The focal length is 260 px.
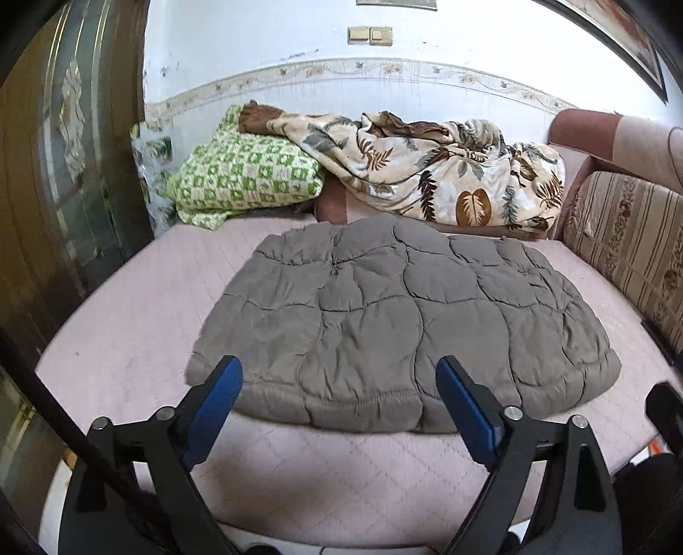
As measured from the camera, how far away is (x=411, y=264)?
290mm

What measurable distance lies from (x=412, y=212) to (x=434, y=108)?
1.684 ft

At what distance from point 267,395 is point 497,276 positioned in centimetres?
29.2

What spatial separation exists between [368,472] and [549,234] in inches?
38.18

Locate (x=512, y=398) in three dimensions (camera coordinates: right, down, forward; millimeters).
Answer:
(153, 101, 182)

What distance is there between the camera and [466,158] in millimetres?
703

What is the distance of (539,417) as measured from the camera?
191 mm

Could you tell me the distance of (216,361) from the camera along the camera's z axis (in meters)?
0.217

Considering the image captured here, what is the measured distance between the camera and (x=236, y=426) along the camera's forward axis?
23.1cm

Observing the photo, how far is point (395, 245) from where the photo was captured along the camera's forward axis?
12.74 inches

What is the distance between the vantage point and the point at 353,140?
0.706m

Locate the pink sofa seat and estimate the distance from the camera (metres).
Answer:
[127, 333], 0.337 metres

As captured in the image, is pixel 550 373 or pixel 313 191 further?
pixel 313 191

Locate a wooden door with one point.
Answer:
[56, 170]

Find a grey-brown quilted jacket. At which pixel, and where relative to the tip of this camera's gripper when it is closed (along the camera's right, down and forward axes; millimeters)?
[396, 316], offset (52, -6, 105)

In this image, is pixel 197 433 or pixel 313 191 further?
pixel 313 191

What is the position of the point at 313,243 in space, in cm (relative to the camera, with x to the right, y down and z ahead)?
(-3.8, -5.9, 36.8)

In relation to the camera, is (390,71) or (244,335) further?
(390,71)

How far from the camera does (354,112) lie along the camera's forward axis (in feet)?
2.790

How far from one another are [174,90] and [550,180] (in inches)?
63.24

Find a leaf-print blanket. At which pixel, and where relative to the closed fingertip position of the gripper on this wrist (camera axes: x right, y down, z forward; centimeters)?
[435,175], offset (27.5, -35.3, 55.0)

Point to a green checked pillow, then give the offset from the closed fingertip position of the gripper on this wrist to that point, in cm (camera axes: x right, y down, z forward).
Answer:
(243, 179), offset (-27.2, -33.0, 53.0)
